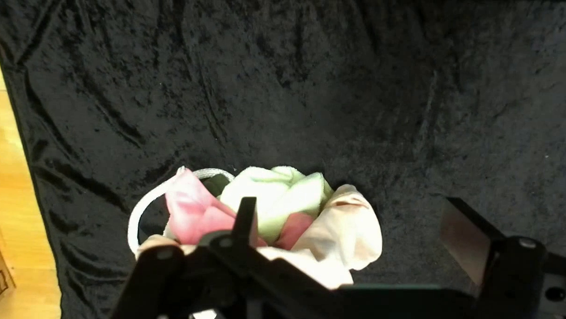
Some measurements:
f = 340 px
* **distance from camera to point (241, 141):** 48.6 cm.
* **closest between point (229, 220) and point (442, 290):** Point (442, 290).
* **range to point (454, 173):** 48.3 cm.
* **camera-to-point (405, 46) distance:** 42.7 cm.
* **camera range to point (39, 113):** 48.8 cm.
* **point (114, 242) distance to camera:** 55.7 cm.
* **distance point (454, 173) to point (442, 290):** 43.6 cm.
